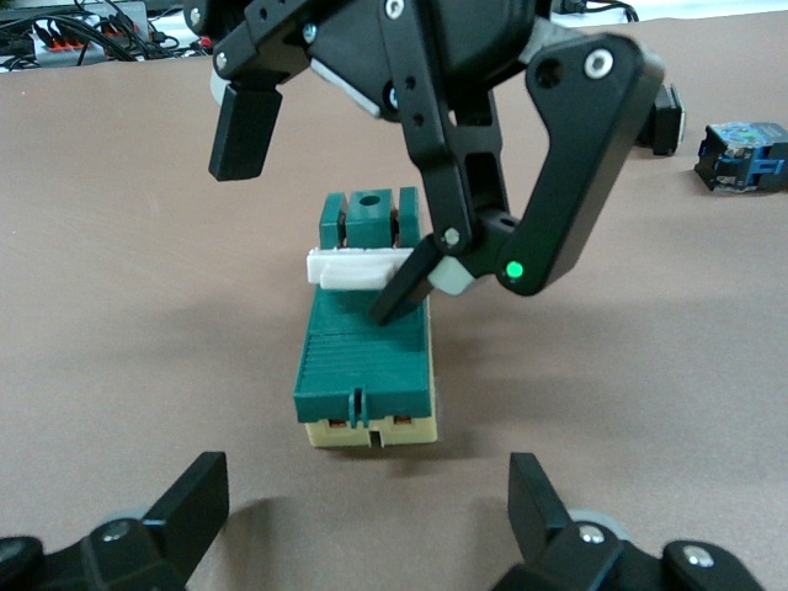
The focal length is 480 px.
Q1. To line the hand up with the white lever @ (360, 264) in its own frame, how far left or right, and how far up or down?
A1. 3 millimeters left; 75 millimeters up.

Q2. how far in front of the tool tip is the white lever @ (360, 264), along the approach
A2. 7 millimeters.

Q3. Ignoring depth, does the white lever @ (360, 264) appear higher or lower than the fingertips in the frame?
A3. Higher.

